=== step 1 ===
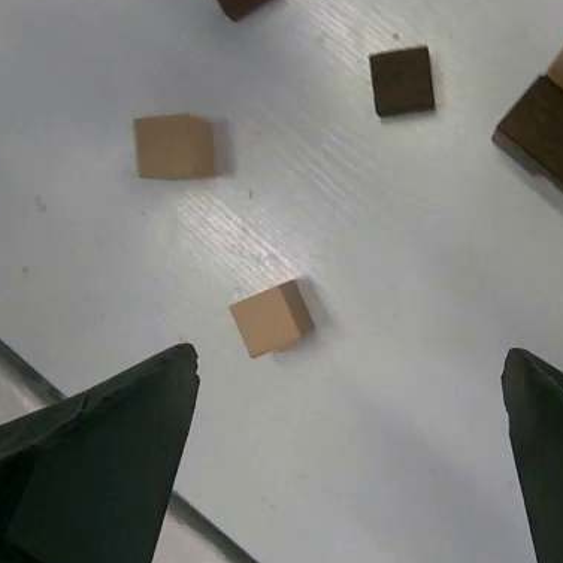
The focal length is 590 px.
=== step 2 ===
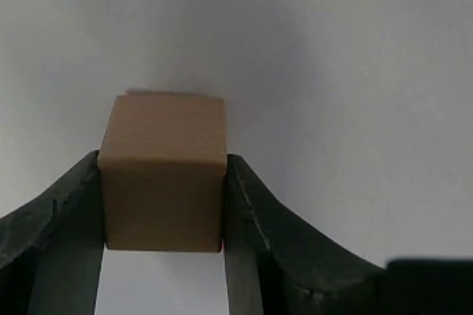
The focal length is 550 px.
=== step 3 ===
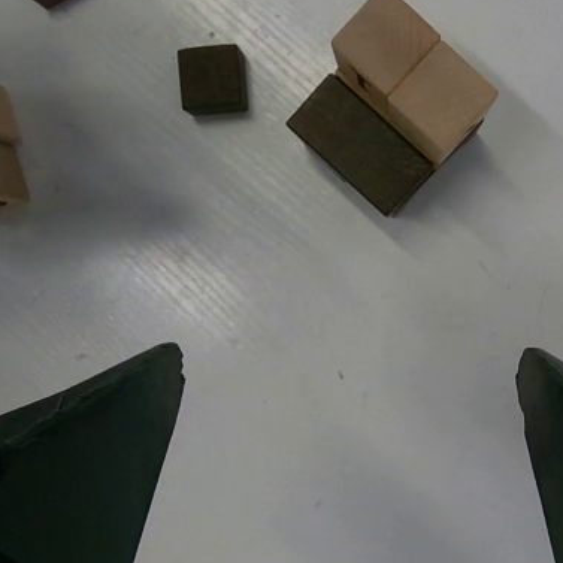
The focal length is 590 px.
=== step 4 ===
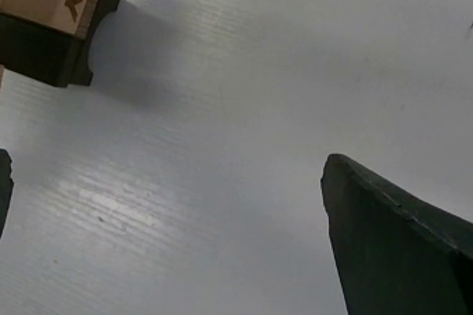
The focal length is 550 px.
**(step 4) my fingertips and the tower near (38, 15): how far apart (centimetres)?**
about 15.4 cm

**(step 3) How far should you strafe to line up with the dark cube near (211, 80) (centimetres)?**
7.2 cm to the left

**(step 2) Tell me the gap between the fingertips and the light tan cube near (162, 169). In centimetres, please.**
about 2.1 cm

